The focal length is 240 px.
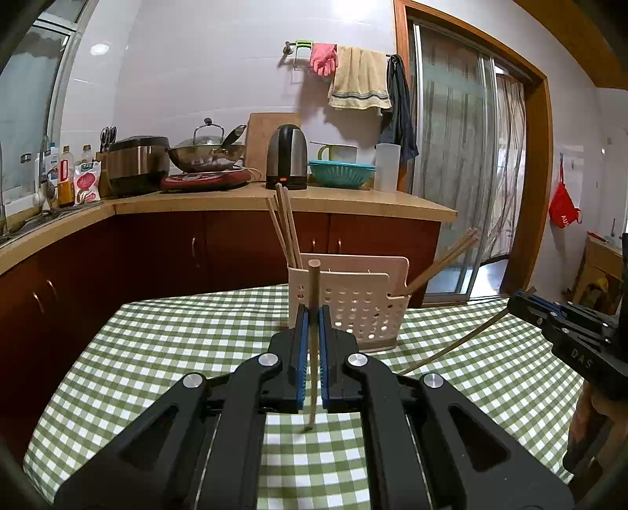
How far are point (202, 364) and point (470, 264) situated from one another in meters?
1.857

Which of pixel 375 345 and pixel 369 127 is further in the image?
pixel 369 127

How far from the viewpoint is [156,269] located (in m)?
0.694

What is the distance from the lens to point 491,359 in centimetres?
31.7

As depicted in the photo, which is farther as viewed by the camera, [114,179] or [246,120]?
[246,120]

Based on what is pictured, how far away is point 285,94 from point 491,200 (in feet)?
4.960

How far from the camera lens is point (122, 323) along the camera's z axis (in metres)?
0.356

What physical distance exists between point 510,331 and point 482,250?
1378 mm

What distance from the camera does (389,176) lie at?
96.1cm

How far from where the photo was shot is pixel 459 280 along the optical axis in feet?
5.274

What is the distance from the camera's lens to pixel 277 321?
0.435 meters

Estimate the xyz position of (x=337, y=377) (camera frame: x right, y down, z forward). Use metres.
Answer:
(0.008, 0.040, 0.071)

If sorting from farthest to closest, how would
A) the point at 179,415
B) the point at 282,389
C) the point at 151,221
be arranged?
the point at 151,221 → the point at 282,389 → the point at 179,415

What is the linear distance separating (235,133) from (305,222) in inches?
13.28

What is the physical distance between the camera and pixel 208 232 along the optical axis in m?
0.664

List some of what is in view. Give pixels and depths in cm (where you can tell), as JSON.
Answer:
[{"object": "beige perforated utensil holder", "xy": [345, 302], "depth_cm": 32.7}, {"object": "wooden chopstick", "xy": [313, 345]}, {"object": "checked tablecloth", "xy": [157, 353], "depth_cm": 31.0}, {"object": "kettle", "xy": [286, 157], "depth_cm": 74.2}, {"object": "kitchen counter", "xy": [252, 200], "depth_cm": 62.7}, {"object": "teal colander", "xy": [341, 172], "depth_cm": 90.1}]

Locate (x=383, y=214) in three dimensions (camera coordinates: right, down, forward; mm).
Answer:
(198, -110, 656)

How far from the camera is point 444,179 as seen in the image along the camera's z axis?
1.453 m
